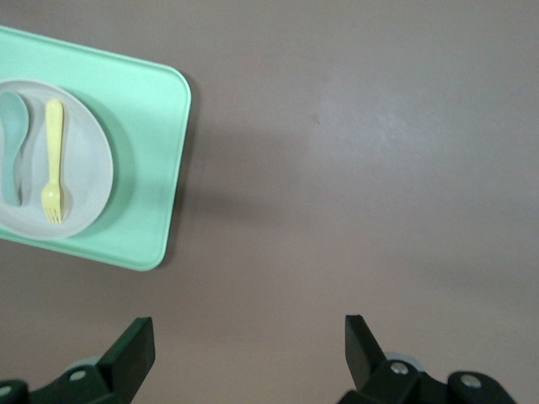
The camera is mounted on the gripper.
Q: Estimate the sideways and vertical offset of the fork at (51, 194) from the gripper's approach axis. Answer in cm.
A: 27.1 to the left; 4.2 up
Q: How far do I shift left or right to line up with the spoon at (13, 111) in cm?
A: 30.8 to the left
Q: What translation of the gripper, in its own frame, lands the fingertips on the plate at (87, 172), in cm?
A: 22.7 to the left; 7.0 up; 27.0 forward
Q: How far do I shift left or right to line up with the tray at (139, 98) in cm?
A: 14.9 to the left
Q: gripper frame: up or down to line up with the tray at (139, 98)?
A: up
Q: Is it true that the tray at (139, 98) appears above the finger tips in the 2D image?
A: yes
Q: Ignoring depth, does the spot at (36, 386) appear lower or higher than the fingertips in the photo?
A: lower
